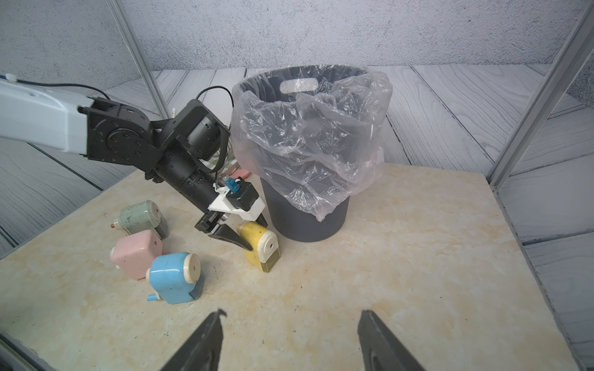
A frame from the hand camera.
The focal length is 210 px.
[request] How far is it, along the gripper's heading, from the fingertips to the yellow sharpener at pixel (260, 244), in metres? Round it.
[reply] Only counting the approach direction, the yellow sharpener at pixel (260, 244) is forward of the fingertip plane by 0.22 m.
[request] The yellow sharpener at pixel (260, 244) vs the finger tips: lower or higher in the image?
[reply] The yellow sharpener at pixel (260, 244) is higher in the image.
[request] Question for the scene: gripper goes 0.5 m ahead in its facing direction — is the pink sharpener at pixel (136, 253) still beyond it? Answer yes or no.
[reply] no
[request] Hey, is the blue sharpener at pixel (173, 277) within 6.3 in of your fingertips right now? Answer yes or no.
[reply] no
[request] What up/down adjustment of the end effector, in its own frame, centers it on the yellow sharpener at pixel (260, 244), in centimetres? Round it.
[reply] For the arm to point straight at the yellow sharpener at pixel (260, 244), its up/down shift in the end effector's frame is 14 cm down.
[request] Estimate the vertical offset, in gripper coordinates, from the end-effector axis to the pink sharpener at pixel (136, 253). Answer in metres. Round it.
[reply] The up/down offset of the pink sharpener at pixel (136, 253) from the tool axis, in the gripper's frame, is 0.17 m down.
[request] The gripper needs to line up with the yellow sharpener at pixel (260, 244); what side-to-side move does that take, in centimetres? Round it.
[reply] The TCP must translate sideways to align with the yellow sharpener at pixel (260, 244), by 6 cm left.
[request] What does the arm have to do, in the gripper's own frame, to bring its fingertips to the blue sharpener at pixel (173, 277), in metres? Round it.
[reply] Using the gripper's own axes, the move from the fingertips to the blue sharpener at pixel (173, 277) is 0.20 m left, 0.17 m down and 0.19 m forward.
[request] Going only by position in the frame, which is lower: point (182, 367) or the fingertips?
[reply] Point (182, 367) is lower in the frame.
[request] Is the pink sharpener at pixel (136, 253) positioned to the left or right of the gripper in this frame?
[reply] To line up with the pink sharpener at pixel (136, 253), the gripper must shift left.
